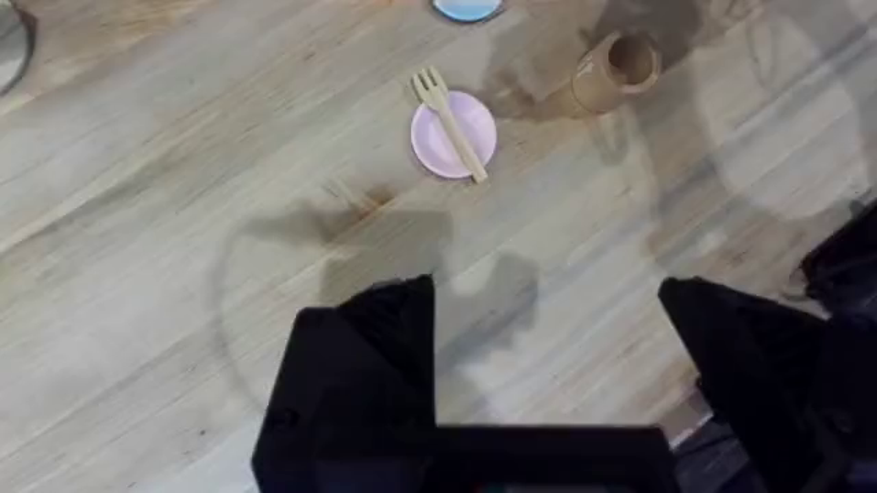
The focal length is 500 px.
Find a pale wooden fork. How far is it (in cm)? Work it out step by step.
Position in the image: (430, 88)
Edges: (421, 70), (478, 182)
Apparent size = sqrt((478 - 421)^2 + (182 - 70)^2) = 126 px
Actual size ≈ 11.6 cm
Depth = focal length * actual size / apparent size = 500 * 11.6 / 126 = 46.0 cm
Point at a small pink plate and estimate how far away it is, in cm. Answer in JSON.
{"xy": [433, 148], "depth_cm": 45.5}
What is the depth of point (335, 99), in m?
0.446
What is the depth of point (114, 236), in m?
0.414
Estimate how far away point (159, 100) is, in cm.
42.2
